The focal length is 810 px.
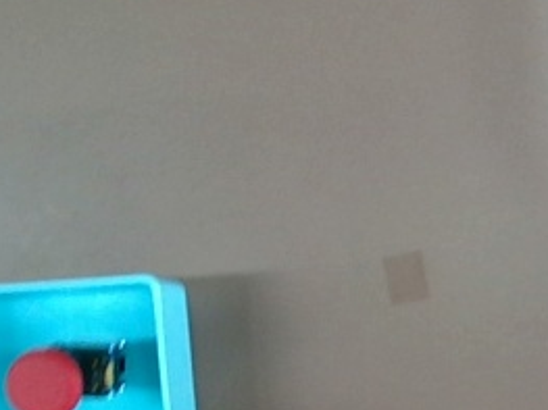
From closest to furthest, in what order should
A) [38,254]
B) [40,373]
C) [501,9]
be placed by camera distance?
[40,373] < [501,9] < [38,254]

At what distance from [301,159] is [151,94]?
9.7 centimetres

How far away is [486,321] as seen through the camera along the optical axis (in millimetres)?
473

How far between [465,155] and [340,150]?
0.246 feet

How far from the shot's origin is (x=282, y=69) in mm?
498

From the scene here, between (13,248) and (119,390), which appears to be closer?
(119,390)

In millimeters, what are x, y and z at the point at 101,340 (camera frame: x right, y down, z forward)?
(-103, 83, 513)

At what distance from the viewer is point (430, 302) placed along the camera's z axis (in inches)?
18.87

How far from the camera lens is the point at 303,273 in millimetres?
493

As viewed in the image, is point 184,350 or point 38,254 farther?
point 38,254

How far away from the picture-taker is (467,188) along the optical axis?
477mm

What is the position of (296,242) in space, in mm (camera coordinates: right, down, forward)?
(15, 23, 494)

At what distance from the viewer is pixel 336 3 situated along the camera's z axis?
0.49 meters

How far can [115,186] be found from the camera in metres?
0.51

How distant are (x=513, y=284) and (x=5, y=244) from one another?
30.8cm

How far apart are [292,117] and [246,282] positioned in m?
0.10

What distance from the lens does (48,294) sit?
514 millimetres

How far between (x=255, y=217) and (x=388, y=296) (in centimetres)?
9.3

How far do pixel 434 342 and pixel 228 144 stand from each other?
172mm

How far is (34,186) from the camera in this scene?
52.2cm

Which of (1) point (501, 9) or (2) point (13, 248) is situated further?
(2) point (13, 248)

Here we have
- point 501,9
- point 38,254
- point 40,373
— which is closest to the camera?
point 40,373

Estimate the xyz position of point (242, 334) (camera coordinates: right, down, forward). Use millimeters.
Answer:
(-18, 79, 499)
